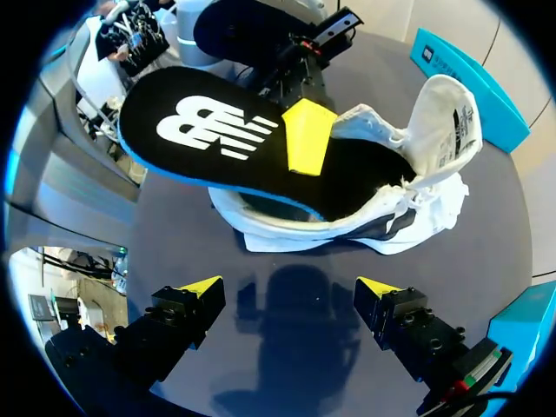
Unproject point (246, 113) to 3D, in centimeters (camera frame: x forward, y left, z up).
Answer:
(7.9, 2.2, 4.9)

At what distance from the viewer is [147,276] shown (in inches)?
7.85

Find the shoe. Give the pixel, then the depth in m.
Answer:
[391, 221], 0.131 m

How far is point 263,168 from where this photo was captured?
0.087 metres

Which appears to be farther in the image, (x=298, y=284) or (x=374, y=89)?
(x=374, y=89)

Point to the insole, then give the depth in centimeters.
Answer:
(218, 140), 7.0 centimeters

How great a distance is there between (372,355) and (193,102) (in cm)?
27.3

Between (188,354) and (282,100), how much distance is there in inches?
11.87

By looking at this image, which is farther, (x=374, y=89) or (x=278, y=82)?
(x=374, y=89)

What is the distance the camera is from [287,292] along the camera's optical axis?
18.6 cm

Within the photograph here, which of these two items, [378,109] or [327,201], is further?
[378,109]

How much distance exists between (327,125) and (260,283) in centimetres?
17.0

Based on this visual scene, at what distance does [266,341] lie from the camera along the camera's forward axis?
0.557 feet

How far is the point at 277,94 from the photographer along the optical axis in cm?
10.6

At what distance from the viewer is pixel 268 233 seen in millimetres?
131

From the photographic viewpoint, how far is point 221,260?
20.1cm

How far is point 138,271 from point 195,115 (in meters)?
0.276

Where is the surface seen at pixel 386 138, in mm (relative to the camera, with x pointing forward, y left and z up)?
(118, -74, 58)

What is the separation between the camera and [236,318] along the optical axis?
0.180 m
